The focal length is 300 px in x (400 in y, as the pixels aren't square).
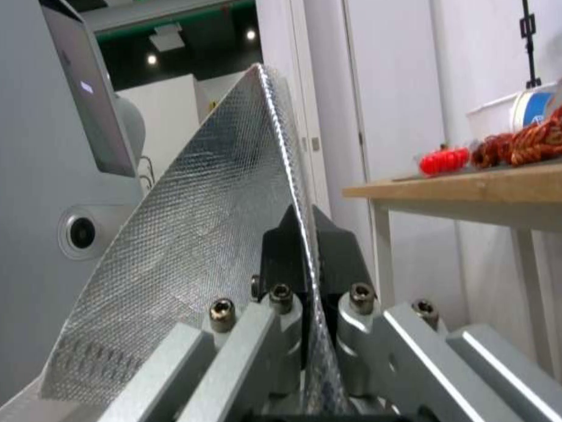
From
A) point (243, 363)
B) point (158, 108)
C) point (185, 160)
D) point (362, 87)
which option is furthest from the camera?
point (158, 108)

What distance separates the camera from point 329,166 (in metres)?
1.33

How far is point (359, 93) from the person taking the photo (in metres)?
1.31

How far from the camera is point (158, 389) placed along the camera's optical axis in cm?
6.5

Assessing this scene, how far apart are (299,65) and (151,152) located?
94.65 inches

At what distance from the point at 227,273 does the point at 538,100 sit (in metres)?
0.64

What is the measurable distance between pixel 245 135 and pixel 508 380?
0.415 feet

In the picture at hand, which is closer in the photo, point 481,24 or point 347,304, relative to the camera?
point 347,304

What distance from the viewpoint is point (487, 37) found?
1076 millimetres

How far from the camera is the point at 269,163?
0.16 m

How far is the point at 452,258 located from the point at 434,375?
1.56 m

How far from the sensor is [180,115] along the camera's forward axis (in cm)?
314.3

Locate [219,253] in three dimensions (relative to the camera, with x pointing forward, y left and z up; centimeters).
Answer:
(16.7, 3.5, -1.8)

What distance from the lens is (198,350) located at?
7.6cm

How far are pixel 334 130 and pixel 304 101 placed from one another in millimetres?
203

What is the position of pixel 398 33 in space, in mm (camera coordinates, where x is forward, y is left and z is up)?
(1306, -524, 591)

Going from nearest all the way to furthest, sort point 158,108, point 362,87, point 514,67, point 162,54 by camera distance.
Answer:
point 514,67 < point 362,87 < point 158,108 < point 162,54

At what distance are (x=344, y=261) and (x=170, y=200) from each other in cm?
9.3

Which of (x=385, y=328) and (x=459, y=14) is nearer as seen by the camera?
(x=385, y=328)

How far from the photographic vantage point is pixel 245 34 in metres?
4.91

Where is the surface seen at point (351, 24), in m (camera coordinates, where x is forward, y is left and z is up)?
(1.291, -0.309, 0.614)

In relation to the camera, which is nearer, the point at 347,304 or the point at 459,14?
the point at 347,304

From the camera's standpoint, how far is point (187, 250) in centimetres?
16.0
